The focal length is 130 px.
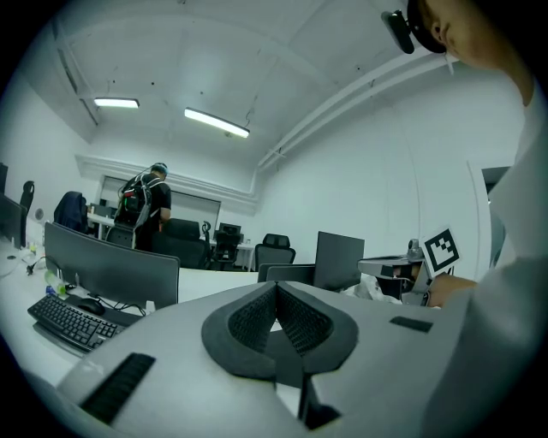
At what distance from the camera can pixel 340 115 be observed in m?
1.639

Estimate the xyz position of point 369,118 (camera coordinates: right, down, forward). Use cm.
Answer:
(121.7, -129.0, 119.3)

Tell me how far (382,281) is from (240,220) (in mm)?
3629

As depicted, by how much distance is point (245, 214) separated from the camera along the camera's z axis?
3.685 meters

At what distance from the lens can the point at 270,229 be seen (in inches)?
115.17

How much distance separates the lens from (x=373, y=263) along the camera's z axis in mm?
202

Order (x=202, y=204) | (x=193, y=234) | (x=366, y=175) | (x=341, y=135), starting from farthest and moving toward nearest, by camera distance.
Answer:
(x=202, y=204), (x=341, y=135), (x=366, y=175), (x=193, y=234)

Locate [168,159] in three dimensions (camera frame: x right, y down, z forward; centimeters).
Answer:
(-254.4, -139.9, 240.1)

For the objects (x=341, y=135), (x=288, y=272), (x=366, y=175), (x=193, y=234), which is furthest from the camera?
(x=341, y=135)

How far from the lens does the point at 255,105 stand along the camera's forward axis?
1.974 metres

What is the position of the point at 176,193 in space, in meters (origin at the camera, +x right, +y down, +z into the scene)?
(-2.648, -0.657, 2.963)

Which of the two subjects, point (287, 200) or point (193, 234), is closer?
point (193, 234)

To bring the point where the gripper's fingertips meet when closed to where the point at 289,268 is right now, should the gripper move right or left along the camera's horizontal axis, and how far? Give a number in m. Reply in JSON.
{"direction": "right", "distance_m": 0.070}

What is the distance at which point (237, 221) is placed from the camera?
358.4 cm

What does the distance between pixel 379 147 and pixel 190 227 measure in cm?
210.5

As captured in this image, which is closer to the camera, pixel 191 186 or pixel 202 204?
pixel 191 186

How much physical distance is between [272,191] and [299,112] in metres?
1.850

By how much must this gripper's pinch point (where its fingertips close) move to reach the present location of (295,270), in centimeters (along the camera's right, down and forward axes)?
(10.6, 23.8, 56.7)

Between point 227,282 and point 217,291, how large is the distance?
0.158 meters

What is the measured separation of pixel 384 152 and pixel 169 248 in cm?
229.9

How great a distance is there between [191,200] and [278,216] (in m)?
2.434

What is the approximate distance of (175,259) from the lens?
42.2cm

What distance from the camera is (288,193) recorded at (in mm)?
2543

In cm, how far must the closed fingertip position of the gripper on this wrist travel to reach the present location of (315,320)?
5.0

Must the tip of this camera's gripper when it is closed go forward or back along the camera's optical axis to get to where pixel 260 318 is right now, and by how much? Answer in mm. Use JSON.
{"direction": "back", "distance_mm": 29}

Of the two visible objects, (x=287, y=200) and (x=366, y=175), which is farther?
(x=287, y=200)

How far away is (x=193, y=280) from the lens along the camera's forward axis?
2.495 feet
